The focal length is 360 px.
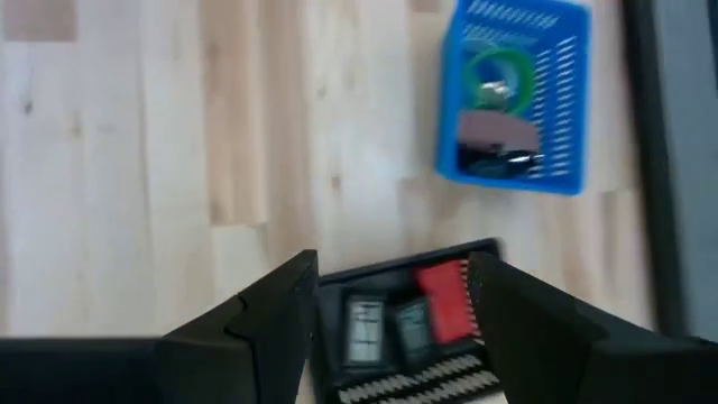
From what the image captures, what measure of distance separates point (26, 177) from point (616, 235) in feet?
1.640

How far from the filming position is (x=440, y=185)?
1.047 feet

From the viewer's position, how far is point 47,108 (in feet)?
0.868

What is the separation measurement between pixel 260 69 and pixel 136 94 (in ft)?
0.315

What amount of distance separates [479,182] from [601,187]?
171 mm

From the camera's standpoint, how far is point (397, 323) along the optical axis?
0.934 feet

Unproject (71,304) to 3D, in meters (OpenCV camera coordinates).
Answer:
(-0.209, 0.072, 0.261)

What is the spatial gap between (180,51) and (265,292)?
278 mm

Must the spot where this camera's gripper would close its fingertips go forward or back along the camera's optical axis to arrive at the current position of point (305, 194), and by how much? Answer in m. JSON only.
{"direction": "forward", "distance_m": 0.188}

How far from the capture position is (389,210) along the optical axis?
31.0 centimetres

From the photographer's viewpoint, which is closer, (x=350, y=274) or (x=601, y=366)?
(x=601, y=366)

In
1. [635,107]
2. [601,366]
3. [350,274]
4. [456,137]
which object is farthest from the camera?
[635,107]

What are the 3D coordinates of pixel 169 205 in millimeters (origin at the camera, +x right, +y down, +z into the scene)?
(-145, 0, 277)

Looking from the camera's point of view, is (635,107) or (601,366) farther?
(635,107)

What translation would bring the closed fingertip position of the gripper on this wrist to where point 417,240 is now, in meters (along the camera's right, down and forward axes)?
(0.039, 0.012, 0.204)

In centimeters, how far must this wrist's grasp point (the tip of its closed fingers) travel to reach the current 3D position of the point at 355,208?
19.6

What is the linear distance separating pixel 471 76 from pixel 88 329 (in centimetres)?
34.3

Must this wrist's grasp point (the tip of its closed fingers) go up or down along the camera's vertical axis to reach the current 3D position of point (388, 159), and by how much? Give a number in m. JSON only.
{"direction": "up", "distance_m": 0.057}

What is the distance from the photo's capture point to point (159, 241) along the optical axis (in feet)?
0.901

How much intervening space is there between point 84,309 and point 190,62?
201 mm

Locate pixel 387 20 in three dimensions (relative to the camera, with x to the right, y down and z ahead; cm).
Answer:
(2.4, -16.1, 31.7)

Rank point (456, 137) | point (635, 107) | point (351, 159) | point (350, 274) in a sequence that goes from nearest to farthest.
point (456, 137), point (350, 274), point (351, 159), point (635, 107)

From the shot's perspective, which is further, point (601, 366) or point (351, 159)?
point (351, 159)

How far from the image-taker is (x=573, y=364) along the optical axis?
0.061m

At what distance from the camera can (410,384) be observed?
0.279m

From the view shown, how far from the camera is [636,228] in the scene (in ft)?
1.164

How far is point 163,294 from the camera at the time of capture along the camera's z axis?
0.273 m
